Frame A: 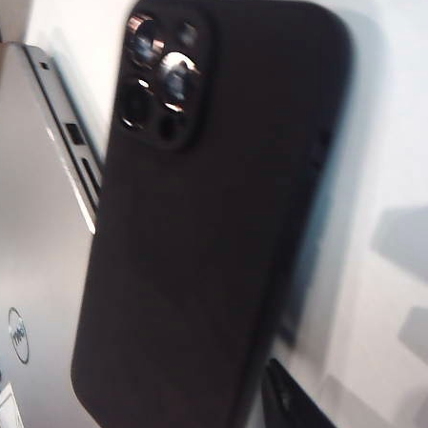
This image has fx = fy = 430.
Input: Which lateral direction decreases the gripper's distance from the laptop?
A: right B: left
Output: B
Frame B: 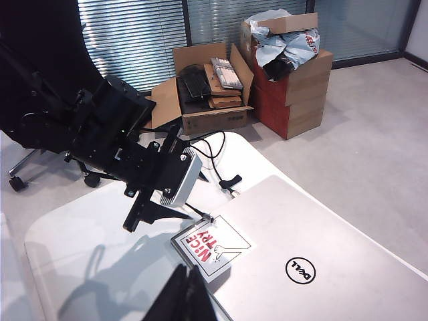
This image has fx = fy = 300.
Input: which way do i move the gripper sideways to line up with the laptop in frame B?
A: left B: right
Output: B
